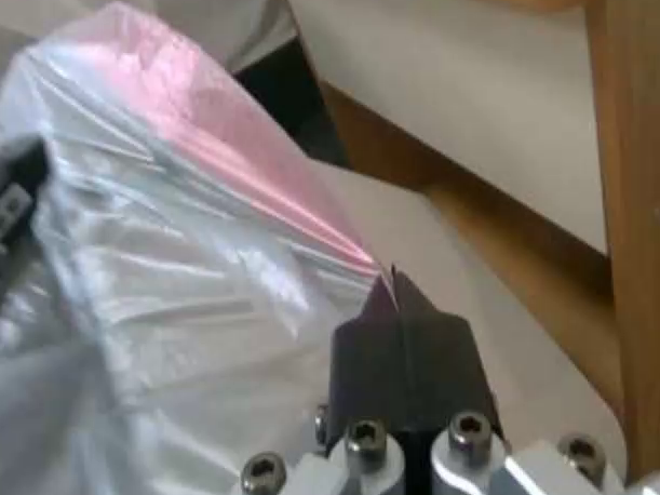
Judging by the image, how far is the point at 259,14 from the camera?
2.048 feet

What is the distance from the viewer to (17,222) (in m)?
0.268

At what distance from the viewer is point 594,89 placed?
277 millimetres

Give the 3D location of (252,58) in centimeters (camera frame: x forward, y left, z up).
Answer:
(63.6, 9.2, 17.0)

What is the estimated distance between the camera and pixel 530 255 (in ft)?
2.036

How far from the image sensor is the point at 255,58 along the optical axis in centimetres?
63.8

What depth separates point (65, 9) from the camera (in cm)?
42.7

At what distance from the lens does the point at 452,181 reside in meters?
0.736

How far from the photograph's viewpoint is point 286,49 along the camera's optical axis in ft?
2.131

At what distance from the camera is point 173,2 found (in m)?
0.575
